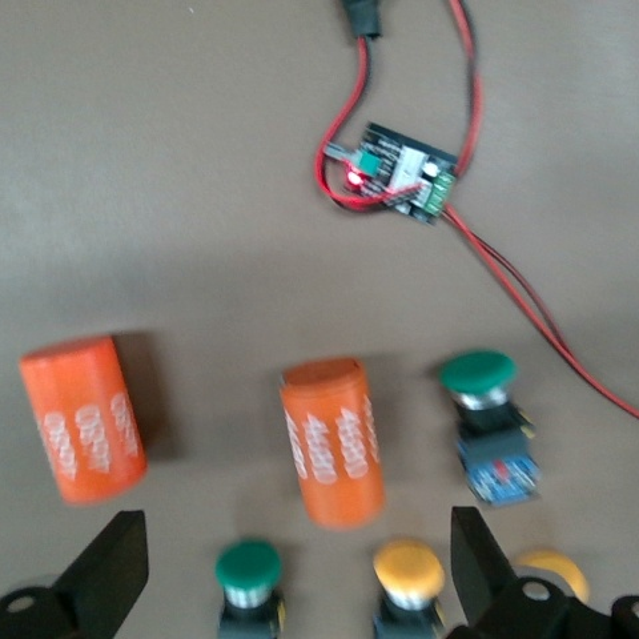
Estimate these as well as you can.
If a robot sorting these two by position mixed up its rule and ordered them right-to-left instead of left-to-right, which comes first, the yellow cap located at (406, 570) or the green cap located at (248, 570)?

the yellow cap

Would pushing the yellow cap located at (406, 570) toward the gripper mean moving it rightward in the camera's view?

no

